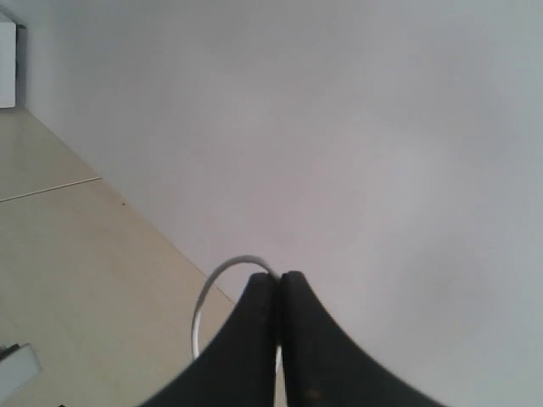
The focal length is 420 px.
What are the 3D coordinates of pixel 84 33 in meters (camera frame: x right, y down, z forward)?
(-0.415, -0.343, 0.942)

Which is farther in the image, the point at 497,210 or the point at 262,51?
the point at 262,51

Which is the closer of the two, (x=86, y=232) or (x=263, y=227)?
(x=263, y=227)

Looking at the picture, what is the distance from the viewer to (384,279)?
0.621 metres

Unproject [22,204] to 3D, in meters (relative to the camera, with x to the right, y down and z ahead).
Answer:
(-0.533, 0.038, 0.908)

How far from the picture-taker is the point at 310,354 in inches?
2.98

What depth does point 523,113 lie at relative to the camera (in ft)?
1.534

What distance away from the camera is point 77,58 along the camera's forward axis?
985mm

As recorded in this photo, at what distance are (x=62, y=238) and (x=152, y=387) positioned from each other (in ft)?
1.218

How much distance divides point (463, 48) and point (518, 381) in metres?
0.422

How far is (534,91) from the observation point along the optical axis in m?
0.457

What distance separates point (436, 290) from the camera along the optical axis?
0.578m

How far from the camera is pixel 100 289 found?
2.630 feet

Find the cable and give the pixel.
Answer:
(202, 297)

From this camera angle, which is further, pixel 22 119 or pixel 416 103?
pixel 22 119

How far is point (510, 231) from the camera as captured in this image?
50.4 centimetres

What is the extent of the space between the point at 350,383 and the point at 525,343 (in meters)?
0.575

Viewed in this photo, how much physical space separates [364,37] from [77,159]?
32.99 inches
